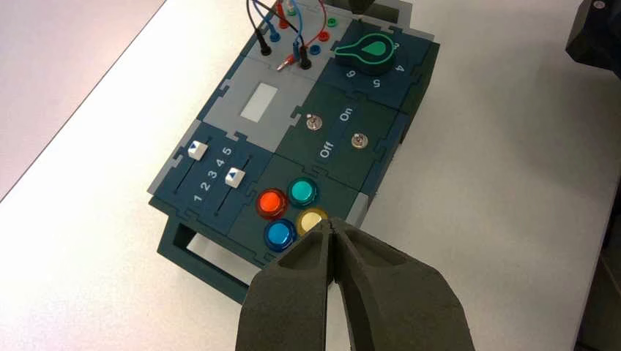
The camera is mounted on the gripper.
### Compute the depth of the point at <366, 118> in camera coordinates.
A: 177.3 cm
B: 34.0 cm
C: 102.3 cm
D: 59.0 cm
B

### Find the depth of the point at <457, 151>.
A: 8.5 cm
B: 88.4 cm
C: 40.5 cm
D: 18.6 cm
C

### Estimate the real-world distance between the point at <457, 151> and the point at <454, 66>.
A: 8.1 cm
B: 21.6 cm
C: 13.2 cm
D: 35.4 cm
C

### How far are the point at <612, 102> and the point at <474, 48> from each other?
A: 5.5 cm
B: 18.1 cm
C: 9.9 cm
B

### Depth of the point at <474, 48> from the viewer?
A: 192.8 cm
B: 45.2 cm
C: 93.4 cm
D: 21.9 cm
B

